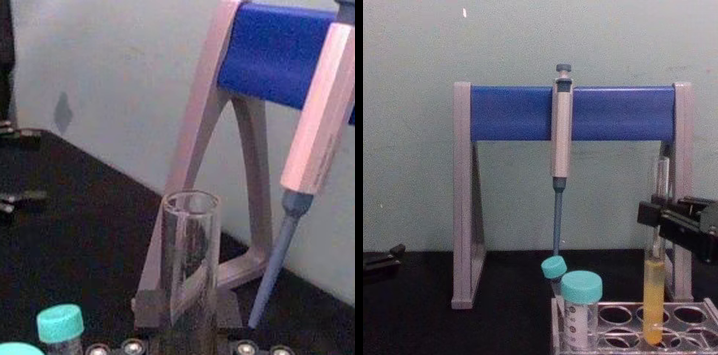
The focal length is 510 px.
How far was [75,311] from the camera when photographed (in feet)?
0.815

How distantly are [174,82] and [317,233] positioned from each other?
0.846 ft

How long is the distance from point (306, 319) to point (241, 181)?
0.568 ft

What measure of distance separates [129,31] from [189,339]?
603 mm

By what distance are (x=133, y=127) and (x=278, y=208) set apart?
275mm

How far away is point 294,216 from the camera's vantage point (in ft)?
1.061

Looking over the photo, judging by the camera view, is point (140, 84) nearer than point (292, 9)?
No

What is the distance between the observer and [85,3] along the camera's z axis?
0.762 metres

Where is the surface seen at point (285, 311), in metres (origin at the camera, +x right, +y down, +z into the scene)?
(0.098, 0.122, 0.480)

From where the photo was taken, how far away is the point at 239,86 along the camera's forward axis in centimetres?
38.7

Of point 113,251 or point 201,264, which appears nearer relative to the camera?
point 201,264

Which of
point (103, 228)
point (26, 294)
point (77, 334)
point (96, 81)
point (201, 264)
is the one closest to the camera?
point (201, 264)

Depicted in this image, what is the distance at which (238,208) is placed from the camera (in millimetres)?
596

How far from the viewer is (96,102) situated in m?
0.795

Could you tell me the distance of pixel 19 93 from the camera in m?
1.021

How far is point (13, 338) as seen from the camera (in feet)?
1.377

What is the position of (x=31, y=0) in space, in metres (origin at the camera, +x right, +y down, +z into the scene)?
(-0.262, -0.318, 0.893)

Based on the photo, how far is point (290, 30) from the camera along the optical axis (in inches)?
13.93

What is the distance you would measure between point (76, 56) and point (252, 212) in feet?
1.476

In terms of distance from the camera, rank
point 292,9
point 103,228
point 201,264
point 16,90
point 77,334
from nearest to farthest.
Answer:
point 201,264 < point 77,334 < point 292,9 < point 103,228 < point 16,90

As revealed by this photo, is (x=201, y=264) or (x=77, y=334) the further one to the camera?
(x=77, y=334)

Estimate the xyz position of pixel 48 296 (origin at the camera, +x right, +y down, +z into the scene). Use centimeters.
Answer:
(-11.9, 10.9, 47.7)

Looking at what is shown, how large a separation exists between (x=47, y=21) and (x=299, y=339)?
0.673m
